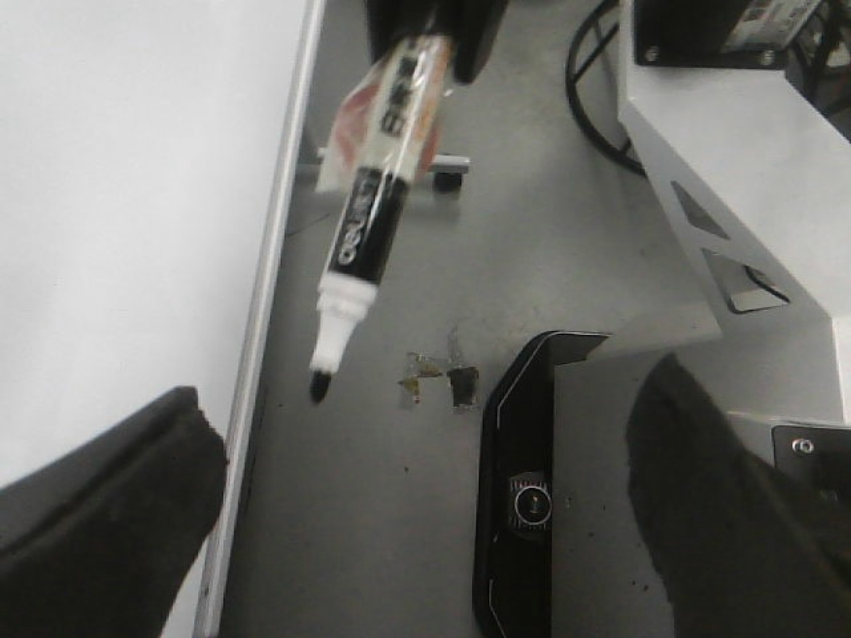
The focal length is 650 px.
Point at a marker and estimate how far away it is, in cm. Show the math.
Pixel: (408, 93)
Endpoints: (344, 207), (396, 224)
Span in pixels = sqrt((396 - 344)**2 + (224 - 207)**2) = 55 px
Real span ~ 1.4 cm
Distance = focal length * real span / span in pixels = 650 * 1.4 / 55 = 16.5 cm
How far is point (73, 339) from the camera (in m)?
0.342
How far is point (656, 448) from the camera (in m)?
0.094
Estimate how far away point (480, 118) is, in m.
1.305
